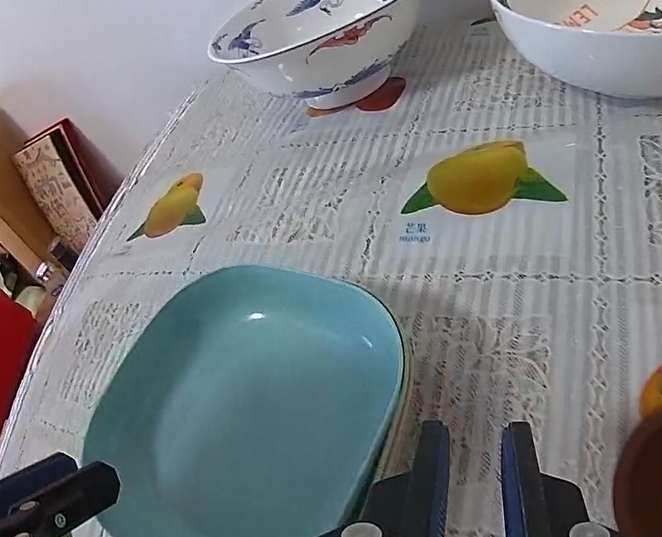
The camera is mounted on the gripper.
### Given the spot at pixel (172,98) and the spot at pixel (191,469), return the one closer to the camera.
the spot at pixel (191,469)

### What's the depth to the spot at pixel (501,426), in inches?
~7.5 inches

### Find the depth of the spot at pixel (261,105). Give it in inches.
~17.8 inches

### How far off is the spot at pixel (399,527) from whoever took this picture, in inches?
~3.1 inches

